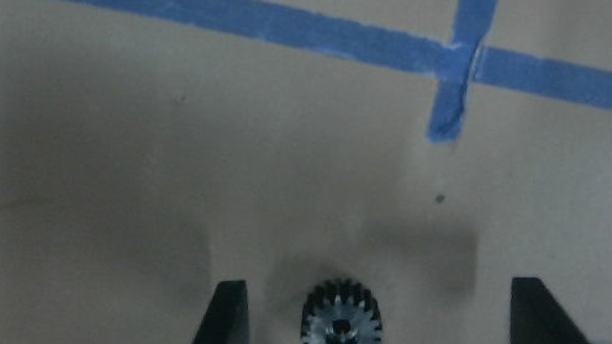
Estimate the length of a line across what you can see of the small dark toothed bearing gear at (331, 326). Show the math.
Physical size ~ 2.2 cm
Edges: (301, 326), (381, 326)
Size in the image = 381 - 301 = 80 px
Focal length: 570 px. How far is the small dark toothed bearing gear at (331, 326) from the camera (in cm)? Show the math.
Depth = focal length * physical size / size in the image = 570 * 2.2 / 80 = 15.7 cm
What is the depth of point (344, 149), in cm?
15.4
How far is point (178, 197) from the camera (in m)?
0.156
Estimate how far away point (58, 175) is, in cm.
15.5
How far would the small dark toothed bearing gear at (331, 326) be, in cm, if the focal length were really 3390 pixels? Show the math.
Depth = focal length * physical size / size in the image = 3390 * 2.2 / 80 = 93.2 cm
